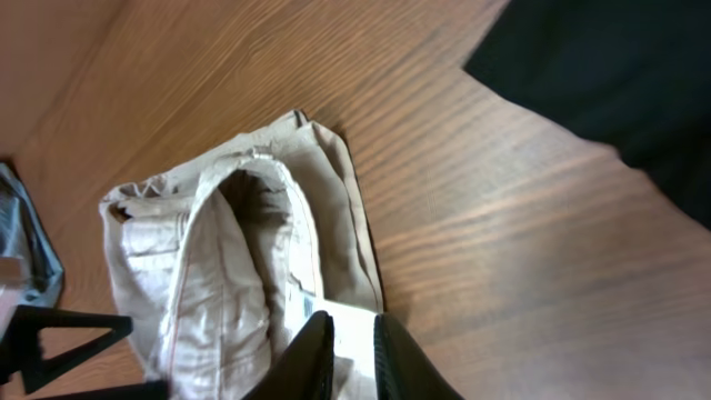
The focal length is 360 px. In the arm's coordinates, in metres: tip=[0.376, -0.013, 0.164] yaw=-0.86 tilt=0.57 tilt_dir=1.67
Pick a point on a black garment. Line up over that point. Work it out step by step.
Black garment: pixel (598, 61)
Going straight down, the gripper lands at: (472, 224)
Offset right in the picture ≈ 0.066 m
Offset up in the picture ≈ 0.099 m
Picture right, in the arm's axes = (cos(yaw), sin(yaw)) = (cos(-0.86), sin(-0.86)) = (0.652, -0.758)
Picture up, in the arm's axes = (-sin(yaw), cos(yaw)) = (0.758, 0.652)
Move = offset right · picture right + offset up · picture up = 0.066 · (0.652, -0.758) + 0.099 · (0.758, 0.652) = (0.118, 0.015) m
Goal = tip + move = (0.376, -0.013) + (0.118, 0.015) = (0.494, 0.002) m
Length of the move = √(0.118² + 0.015²) = 0.119 m
Lined up before moving (within 0.02 m)? 0.119 ≥ 0.02, so no
